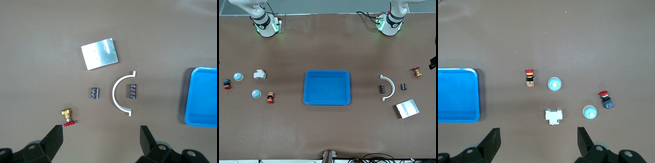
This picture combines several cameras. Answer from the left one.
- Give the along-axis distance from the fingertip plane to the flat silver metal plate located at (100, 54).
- About 38.3 cm
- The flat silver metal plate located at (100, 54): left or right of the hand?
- Left
